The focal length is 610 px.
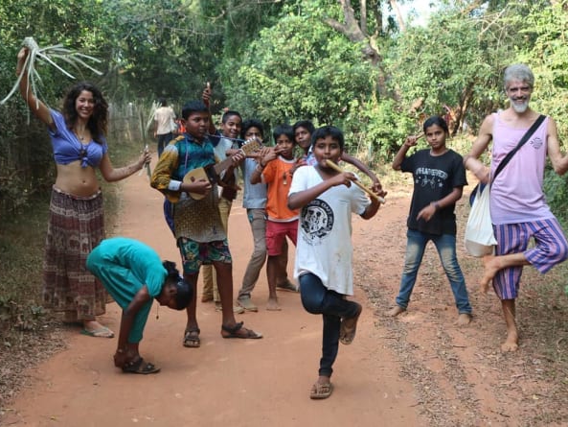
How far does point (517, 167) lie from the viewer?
175 inches

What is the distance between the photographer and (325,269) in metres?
3.76

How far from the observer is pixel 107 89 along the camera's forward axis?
20.2m

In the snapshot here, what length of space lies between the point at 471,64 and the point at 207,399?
10085 millimetres

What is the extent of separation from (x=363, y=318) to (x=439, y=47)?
329 inches

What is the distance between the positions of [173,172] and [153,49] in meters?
20.4

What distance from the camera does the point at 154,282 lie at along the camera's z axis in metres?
4.05

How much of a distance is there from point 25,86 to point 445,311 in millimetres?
4037

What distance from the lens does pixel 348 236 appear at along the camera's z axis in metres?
3.85

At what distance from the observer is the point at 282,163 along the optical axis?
5907 millimetres

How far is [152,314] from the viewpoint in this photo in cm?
562

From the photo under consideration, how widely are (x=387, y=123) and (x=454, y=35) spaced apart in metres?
2.61

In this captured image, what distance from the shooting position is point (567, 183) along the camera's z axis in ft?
28.6

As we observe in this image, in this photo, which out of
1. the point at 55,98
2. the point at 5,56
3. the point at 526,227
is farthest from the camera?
the point at 55,98

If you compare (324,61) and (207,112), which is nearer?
(207,112)

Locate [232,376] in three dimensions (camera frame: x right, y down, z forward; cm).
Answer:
(-36, 114, 425)

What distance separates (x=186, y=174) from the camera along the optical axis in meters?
4.63

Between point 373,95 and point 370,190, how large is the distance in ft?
36.8

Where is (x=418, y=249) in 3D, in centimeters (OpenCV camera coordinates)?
(118, 31, 538)

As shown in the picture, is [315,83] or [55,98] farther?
[315,83]

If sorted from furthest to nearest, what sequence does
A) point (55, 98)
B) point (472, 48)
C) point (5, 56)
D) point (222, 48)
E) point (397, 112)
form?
point (222, 48), point (397, 112), point (472, 48), point (55, 98), point (5, 56)

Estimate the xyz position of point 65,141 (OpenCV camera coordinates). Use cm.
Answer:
(-170, -56, 470)

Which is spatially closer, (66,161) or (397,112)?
(66,161)
